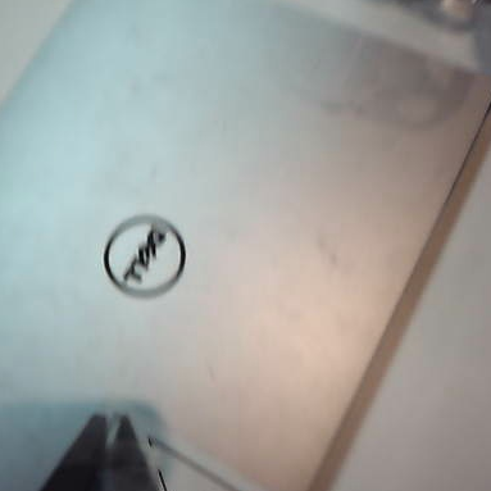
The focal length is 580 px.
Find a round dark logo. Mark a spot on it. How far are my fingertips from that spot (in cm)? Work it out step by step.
Where the fingertips would meet: pixel (110, 437), depth ~ 9.5 cm
Round dark logo: pixel (146, 248), depth ~ 28.3 cm
Ahead = object depth - fingertip depth = 28.3 - 9.5 = 18.8 cm
Right of the fingertips ~ -0.1 cm
Down from the fingertips ~ -1.6 cm
Distance = sqrt(ahead**2 + right**2 + down**2) = sqrt(18.8**2 + (-0.1)**2 + (-1.6)**2) = 18.9 cm
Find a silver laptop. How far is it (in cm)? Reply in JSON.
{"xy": [174, 240], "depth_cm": 28.3}
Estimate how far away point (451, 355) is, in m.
0.273
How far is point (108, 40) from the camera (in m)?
0.321
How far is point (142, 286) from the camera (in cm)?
27.8
